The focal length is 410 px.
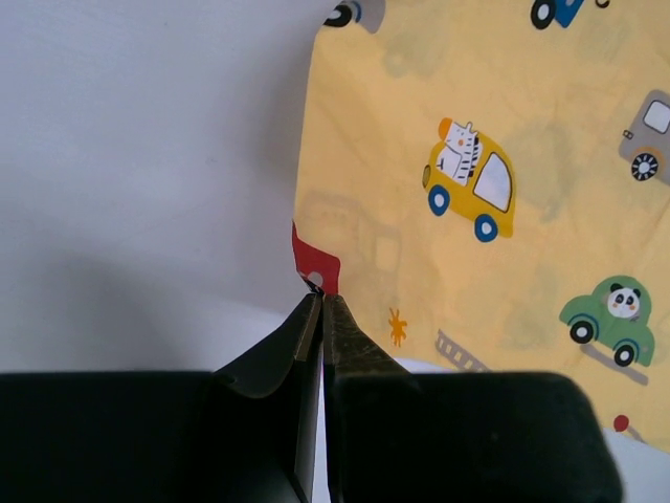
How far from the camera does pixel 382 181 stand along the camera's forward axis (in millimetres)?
254

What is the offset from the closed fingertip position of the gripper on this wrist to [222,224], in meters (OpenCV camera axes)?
(-0.064, -0.036, 0.099)

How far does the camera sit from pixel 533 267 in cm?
28.3

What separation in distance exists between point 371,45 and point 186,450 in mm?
251

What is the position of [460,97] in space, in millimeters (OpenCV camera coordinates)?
(75, -98, 252)

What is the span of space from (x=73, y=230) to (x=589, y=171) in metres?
0.330

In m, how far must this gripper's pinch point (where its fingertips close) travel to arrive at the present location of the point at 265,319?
0.123

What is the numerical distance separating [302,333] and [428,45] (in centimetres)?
21.1

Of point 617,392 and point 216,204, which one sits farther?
point 617,392

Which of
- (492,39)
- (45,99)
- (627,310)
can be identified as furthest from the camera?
(627,310)

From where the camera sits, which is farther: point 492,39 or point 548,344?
point 548,344

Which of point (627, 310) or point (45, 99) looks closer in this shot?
point (45, 99)

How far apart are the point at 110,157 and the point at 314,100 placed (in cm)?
12.2

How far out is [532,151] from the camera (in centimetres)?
26.5

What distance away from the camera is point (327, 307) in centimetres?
12.9

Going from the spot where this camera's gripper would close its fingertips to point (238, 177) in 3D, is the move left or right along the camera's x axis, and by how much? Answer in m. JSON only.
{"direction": "left", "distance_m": 0.054}

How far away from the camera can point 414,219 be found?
264 mm

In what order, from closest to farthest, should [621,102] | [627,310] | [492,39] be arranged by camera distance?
[492,39]
[621,102]
[627,310]

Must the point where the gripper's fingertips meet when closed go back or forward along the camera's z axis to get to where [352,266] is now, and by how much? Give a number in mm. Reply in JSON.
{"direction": "forward", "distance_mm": 105}

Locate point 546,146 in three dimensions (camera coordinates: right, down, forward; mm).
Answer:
(137, -73, 266)

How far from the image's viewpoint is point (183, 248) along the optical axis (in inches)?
9.76

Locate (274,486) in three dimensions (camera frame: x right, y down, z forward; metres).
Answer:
(-0.011, 0.038, 0.068)

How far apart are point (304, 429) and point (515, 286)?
23.2cm

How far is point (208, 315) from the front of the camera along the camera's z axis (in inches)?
10.13

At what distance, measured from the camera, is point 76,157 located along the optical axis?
0.758ft

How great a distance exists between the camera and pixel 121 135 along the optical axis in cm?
23.2

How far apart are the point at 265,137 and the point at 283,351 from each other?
0.592ft
